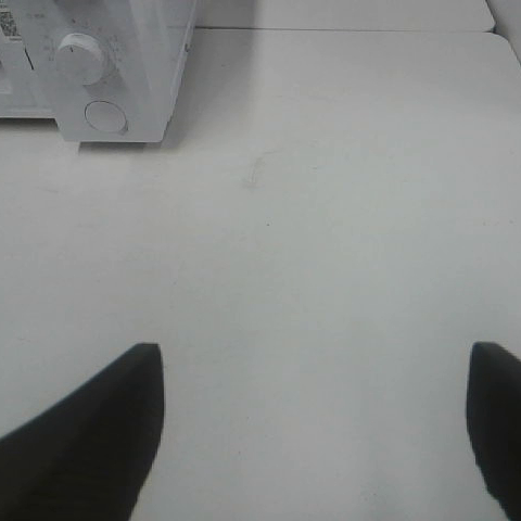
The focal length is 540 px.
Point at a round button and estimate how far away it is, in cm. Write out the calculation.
Position in the image: (105, 116)
Endpoints: (84, 115), (124, 118)
Apparent size = √((124 − 84)² + (118 − 115)²) = 40 px
Physical size ≈ 3.5 cm
Distance = focal length × physical size ÷ apparent size = 540 × 3.5 ÷ 40 = 47.2 cm
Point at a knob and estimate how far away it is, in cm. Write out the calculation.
Position in the image: (81, 56)
Endpoints: (67, 77), (97, 40)
Apparent size = √((97 − 67)² + (77 − 40)²) = 48 px
Physical size ≈ 3.9 cm
Distance = focal length × physical size ÷ apparent size = 540 × 3.9 ÷ 48 = 43.9 cm
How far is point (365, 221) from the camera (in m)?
0.478
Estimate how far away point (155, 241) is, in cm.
45.8
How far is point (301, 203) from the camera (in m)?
0.490
